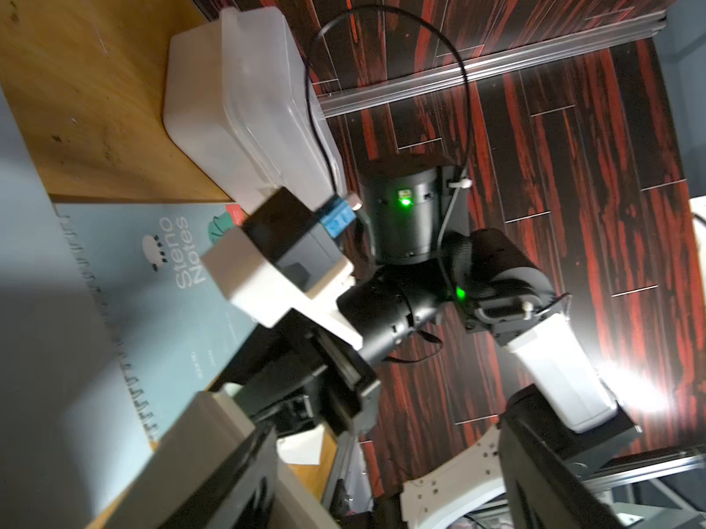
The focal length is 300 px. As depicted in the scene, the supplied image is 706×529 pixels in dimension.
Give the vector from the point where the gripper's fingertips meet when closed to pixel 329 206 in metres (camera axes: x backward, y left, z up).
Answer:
(-0.052, 0.020, 0.077)

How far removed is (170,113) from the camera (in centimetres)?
30.2

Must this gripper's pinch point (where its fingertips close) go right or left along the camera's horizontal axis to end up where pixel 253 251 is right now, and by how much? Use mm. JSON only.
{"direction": "left", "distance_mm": 49}

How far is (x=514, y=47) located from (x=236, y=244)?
2.804ft

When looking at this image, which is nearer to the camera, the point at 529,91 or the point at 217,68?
the point at 217,68

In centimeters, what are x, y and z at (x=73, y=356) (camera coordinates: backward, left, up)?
(-18.5, 15.8, -4.9)

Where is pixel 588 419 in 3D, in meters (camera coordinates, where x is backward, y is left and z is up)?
(-0.294, -0.254, -0.157)

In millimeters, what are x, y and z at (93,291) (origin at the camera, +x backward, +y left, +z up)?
(-203, 161, -16)

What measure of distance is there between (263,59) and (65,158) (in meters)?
0.19

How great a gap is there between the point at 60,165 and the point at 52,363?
0.11 metres

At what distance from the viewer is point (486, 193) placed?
28.34 inches

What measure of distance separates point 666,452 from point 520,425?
1095 mm

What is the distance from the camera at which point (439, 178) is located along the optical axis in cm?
18.5

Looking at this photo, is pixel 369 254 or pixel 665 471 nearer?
pixel 369 254

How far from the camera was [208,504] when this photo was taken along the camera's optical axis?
66 mm

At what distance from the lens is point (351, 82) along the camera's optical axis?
28.19 inches

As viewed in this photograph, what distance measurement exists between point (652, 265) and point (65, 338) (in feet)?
3.45

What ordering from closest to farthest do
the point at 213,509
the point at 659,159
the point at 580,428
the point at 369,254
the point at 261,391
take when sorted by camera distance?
the point at 213,509
the point at 261,391
the point at 369,254
the point at 580,428
the point at 659,159

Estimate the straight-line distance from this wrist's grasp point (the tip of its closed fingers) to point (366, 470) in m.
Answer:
0.84

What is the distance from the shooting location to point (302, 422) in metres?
0.17

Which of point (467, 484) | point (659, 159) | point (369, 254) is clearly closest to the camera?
point (369, 254)

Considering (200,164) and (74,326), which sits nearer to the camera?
(74,326)

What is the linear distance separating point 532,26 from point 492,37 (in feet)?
0.28

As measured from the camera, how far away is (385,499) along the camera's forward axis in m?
0.46

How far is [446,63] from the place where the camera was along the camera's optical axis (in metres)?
0.70

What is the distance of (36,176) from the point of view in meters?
0.18

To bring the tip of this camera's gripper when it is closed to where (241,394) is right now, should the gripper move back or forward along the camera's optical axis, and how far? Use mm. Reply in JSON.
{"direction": "forward", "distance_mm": 78}
